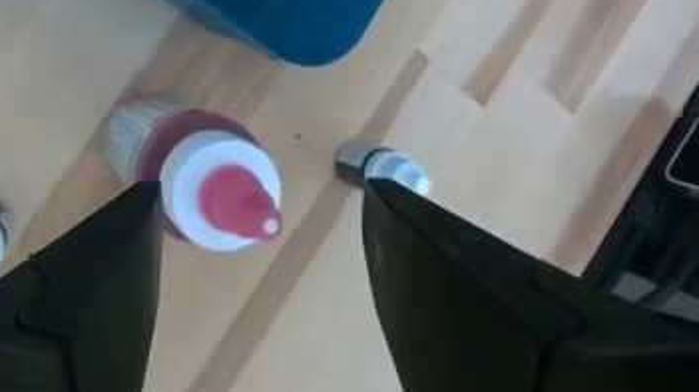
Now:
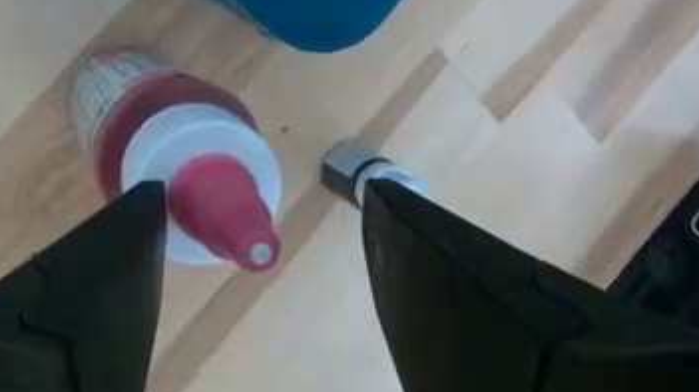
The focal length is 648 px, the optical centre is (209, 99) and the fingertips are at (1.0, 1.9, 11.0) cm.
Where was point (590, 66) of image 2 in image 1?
[553, 47]
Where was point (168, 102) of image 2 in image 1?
[186, 133]
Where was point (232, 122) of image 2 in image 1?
[239, 142]
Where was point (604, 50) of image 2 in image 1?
[564, 32]
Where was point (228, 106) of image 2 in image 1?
[233, 130]
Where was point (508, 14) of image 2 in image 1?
[474, 13]
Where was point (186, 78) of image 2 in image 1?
[197, 113]
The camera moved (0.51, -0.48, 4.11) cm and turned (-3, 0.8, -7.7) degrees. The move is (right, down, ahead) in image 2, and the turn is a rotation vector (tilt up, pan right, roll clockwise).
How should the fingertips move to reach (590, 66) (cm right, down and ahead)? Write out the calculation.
In image 1: (553, 47)
Lens distortion: small
Corrected for the turn = (553, 47) rotated by (3, -0.8, 7.7) degrees = (549, 59)
Disparity in x = 549 - 590 = -41 px
Pixels from centre = 549 - 209 = 340 px
Depth = (focal length × move right - pixels from centre × move ahead) / disparity = (648 × 0.51 - 340 × 4.11) / (-41) = (330.48 - 1397.4) / (-41) = -1066.92 / (-41) = 26.0 cm
Right of the camera ≈ 15.4 cm
Down from the camera ≈ -1.3 cm
From the fingertips = (right, down, depth) - fingertips = (15.4, -1.3, 26.0) - (1.0, 1.9, 11.0) = (14.4, -3.2, 15.0) cm
Between the fingers? no
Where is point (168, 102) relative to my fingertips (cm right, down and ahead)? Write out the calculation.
In image 1: (186, 133)
Lens distortion: small
Corrected for the turn = (186, 133) rotated by (3, -0.8, 7.7) degrees = (175, 95)
Disparity in x = 175 - 168 = 7 px, too small to triangulate
Estimated depth ≈ 12.5 cm
Right of the camera = (x - centre x) × depth / focal length = (168 - 209) × 12.5 / 648 = -0.8 cm
Down from the camera = (y - centre y) × depth / focal length = (102 - 99) × 12.5 / 648 = 0.1 cm
From the fingertips = (right, down, depth) - fingertips = (-0.8, 0.1, 12.5) - (1.0, 1.9, 11.0) = (-1.8, -1.8, 1.5) cm
Between the fingers? no
